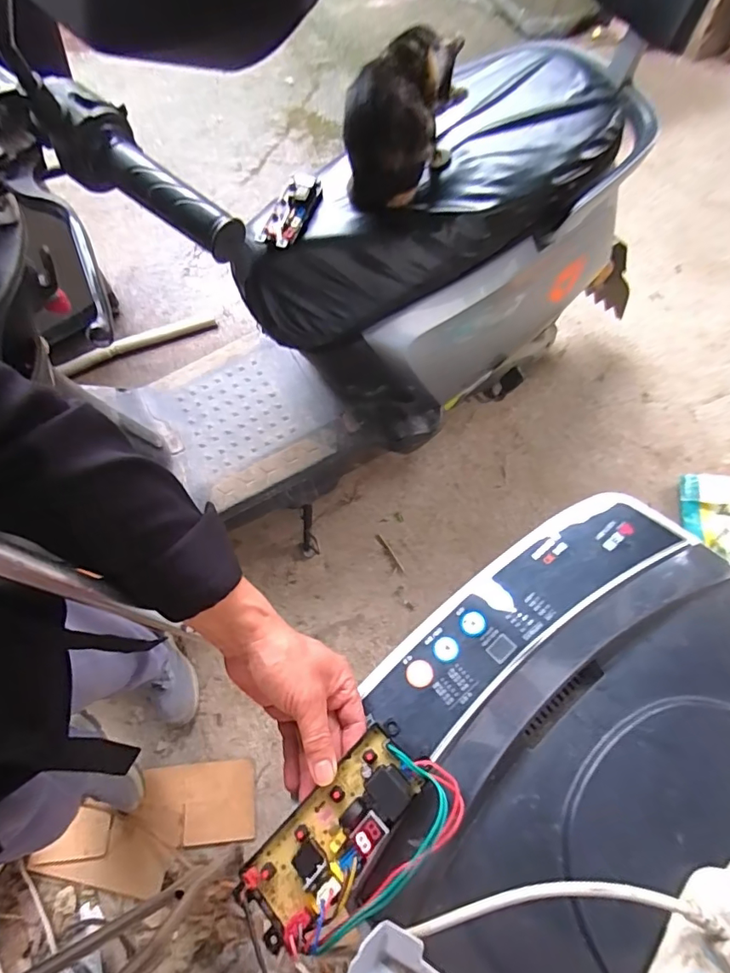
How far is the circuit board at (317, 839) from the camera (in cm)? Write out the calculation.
Edge pixels: (418, 779), (266, 945)
True span: about 16.3 cm
Apparent span = sqrt((418 - 266)^2 + (945 - 779)^2) = 225 px
Focal length: about 500 px
Depth = focal length * true span / apparent span = 500 * 16.3 / 225 = 36.2 cm
